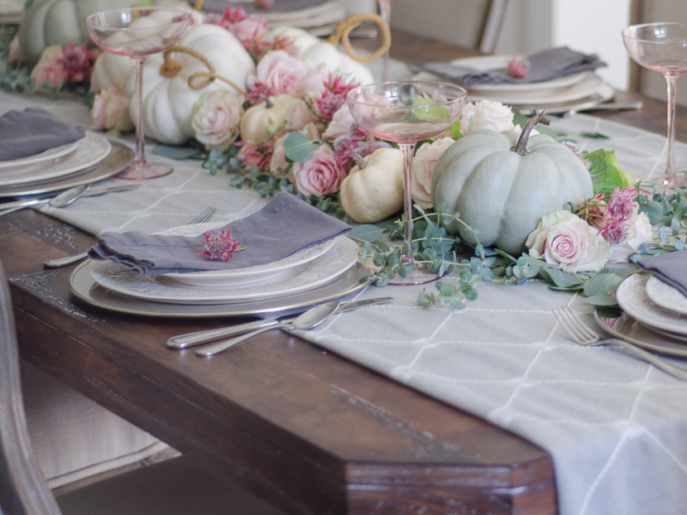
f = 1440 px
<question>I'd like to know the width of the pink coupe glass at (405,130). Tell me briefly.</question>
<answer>Edge to edge, the pink coupe glass at (405,130) spans 11 cm.</answer>
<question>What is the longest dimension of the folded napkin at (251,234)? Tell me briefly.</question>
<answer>A ruler laid along the folded napkin at (251,234) would read about 27 cm.</answer>
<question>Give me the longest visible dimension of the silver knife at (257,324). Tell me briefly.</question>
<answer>The maximum extent of the silver knife at (257,324) is roughly 23 cm.</answer>
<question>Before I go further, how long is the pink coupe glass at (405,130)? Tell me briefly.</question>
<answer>The object referred to as the pink coupe glass at (405,130) is roughly 22 cm long.</answer>
